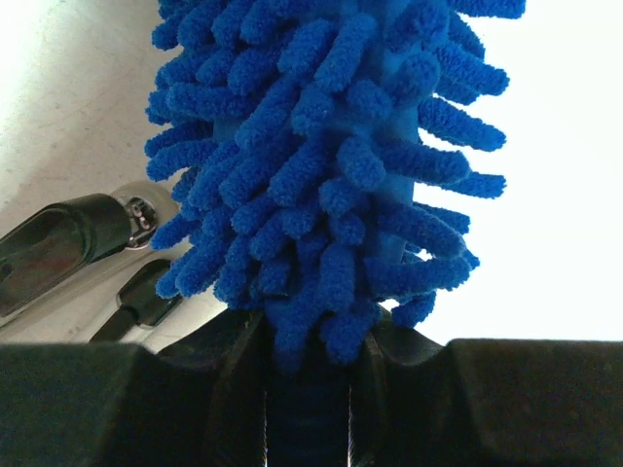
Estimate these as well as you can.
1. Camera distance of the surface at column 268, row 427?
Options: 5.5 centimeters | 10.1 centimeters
10.1 centimeters
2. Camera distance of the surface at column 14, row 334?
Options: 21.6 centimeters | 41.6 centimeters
21.6 centimeters
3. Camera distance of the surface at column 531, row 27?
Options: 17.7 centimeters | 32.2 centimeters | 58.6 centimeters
17.7 centimeters
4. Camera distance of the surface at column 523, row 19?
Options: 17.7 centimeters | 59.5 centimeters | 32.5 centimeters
17.7 centimeters
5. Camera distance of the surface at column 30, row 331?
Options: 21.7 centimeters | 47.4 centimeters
21.7 centimeters
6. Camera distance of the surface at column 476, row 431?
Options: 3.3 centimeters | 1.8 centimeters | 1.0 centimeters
3.3 centimeters
